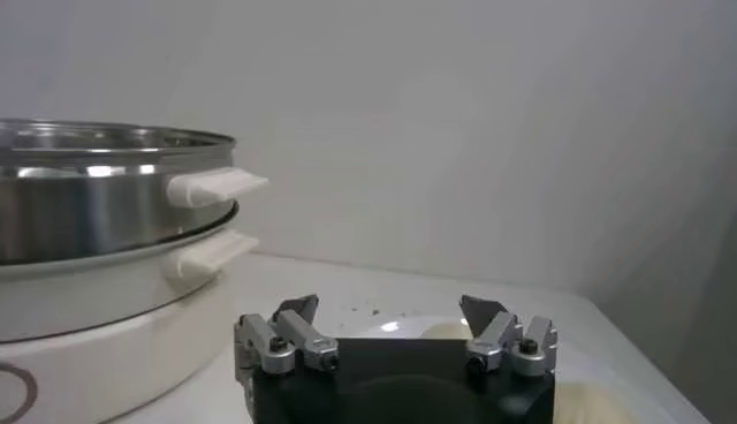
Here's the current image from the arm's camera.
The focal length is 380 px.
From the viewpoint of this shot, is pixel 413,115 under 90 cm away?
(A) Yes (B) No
A
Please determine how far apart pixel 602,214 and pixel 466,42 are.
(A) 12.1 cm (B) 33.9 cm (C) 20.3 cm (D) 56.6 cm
B
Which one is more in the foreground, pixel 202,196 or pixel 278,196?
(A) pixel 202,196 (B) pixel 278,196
A
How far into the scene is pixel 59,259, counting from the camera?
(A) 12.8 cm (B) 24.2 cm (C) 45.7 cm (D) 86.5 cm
B
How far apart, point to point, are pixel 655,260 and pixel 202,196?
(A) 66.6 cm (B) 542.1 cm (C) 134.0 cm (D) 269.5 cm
A
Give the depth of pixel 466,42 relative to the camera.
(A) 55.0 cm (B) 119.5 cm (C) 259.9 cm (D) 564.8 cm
A
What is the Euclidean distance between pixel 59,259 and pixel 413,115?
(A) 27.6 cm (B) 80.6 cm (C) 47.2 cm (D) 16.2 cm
C
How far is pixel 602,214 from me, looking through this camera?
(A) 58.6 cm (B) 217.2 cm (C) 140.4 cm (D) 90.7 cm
A
